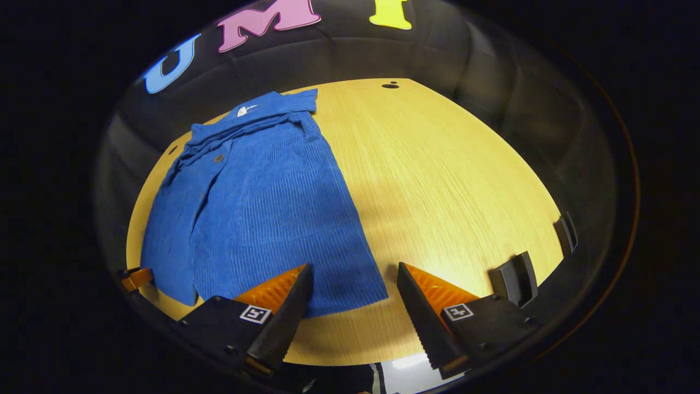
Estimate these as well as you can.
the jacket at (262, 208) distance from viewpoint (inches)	7.2
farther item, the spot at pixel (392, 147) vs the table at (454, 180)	spot at pixel (392, 147)
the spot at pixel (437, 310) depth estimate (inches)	2.8
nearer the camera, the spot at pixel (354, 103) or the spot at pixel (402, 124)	spot at pixel (402, 124)
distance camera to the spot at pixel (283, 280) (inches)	4.4
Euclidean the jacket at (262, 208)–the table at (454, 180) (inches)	9.3
